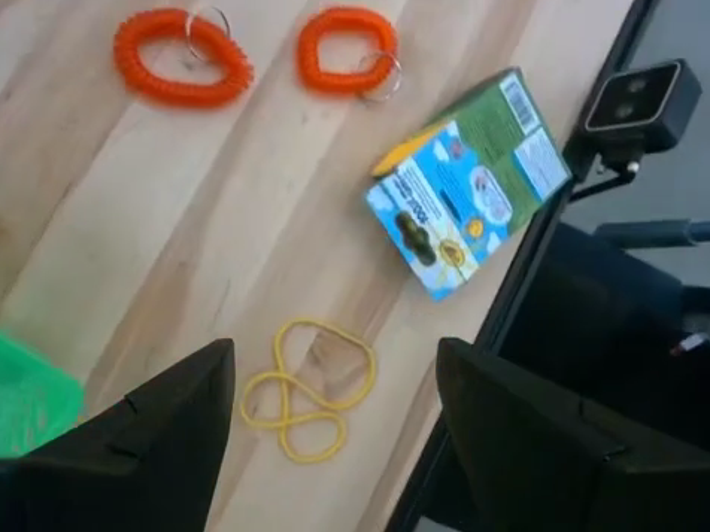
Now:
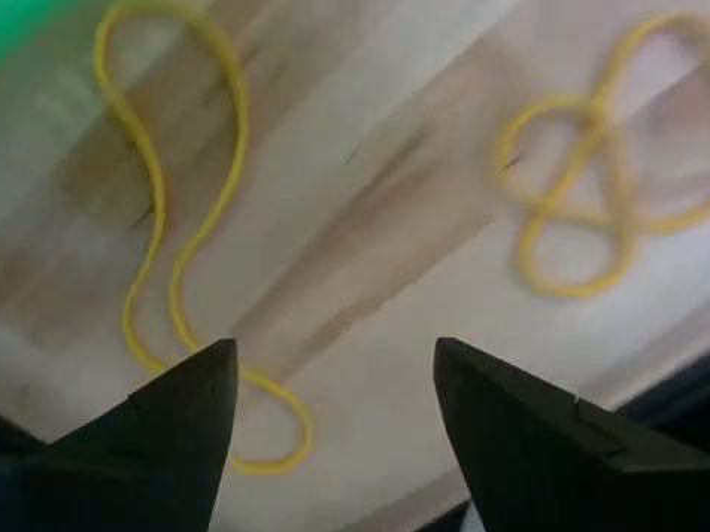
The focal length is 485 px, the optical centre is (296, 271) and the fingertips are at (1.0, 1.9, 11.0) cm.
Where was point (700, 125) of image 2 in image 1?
[337, 353]
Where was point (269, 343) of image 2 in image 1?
out of view
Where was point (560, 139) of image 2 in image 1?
[271, 390]
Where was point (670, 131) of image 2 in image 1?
[325, 361]
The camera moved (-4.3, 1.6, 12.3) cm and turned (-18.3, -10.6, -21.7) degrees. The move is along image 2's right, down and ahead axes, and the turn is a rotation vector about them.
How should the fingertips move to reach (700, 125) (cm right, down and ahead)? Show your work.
In image 1: (337, 353)
Lens distortion: small
Corrected for the turn = (337, 353) rotated by (18.3, 10.6, 21.7) degrees = (423, 227)
Parallax in x = 423 − 700 = -277 px
Pixels from centre = 423 − 296 = 127 px
Depth = (focal length × move right − pixels from centre × move ahead) / parallax = (485 × (-4.3) − 127 × 12.3) / (-277) = (-2085.5 − 1562.1) / (-277) = -3647.6 / (-277) = 13.2 cm
Right of the camera ≈ 11.2 cm
Down from the camera ≈ -4.0 cm
From the fingertips = (right, down, depth) − fingertips = (11.2, -4.0, 13.2) − (1.0, 1.9, 11.0) = (10.2, -5.9, 2.2) cm
Is that point where the fingertips would close? no
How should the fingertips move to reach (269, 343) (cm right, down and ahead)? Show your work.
In image 1: out of view, so can't triangulate
Depth by eye ≈ 14.7 cm
Right of the camera = (x − centre x) × depth / focal length = (269 − 296) × 14.7 / 485 = -0.8 cm
Down from the camera = (y − centre y) × depth / focal length = (343 − 271) × 14.7 / 485 = 2.2 cm
From the fingertips = (right, down, depth) − fingertips = (-0.8, 2.2, 14.7) − (1.0, 1.9, 11.0) = (-1.8, 0.3, 3.7) cm
Is that point where the fingertips would close? no
